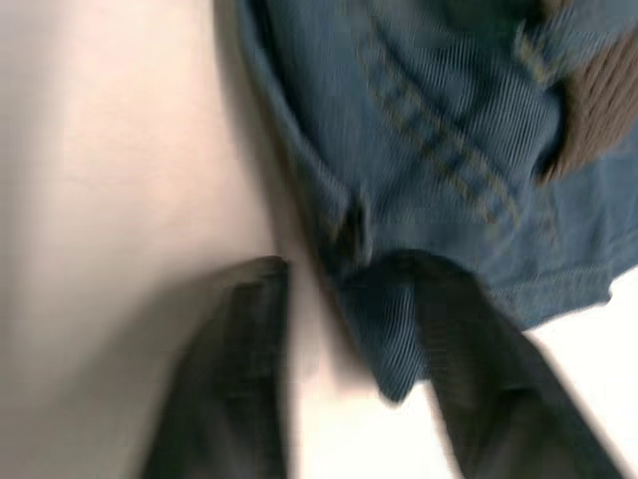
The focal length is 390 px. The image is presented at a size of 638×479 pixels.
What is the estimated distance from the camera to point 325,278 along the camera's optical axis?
102 millimetres

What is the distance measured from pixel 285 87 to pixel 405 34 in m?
0.039

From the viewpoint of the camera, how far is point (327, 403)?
0.106 meters

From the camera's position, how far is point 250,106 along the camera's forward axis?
0.097m

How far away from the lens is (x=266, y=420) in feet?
0.210

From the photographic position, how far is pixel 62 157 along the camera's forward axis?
79mm

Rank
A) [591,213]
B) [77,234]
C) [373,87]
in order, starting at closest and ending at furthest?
1. [77,234]
2. [373,87]
3. [591,213]

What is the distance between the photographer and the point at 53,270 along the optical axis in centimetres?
7.7

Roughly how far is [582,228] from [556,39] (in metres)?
0.083

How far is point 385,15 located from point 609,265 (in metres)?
0.136

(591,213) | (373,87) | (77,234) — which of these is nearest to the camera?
(77,234)

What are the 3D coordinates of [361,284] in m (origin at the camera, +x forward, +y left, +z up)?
(0.100, -0.012, -0.013)

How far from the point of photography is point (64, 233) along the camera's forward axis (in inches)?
3.07

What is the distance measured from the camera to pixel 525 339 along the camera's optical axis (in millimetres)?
66

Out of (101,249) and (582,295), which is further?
(582,295)

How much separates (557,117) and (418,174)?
0.148 ft

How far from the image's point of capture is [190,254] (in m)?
0.090

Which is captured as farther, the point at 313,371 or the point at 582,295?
the point at 582,295

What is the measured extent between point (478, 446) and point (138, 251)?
0.251ft

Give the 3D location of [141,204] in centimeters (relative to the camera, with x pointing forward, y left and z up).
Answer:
(8.5, 3.8, 0.6)

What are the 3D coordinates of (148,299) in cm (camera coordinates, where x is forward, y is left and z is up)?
(8.5, 3.6, -1.4)

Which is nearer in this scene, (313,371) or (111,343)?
(111,343)

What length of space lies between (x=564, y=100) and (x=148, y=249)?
118 millimetres
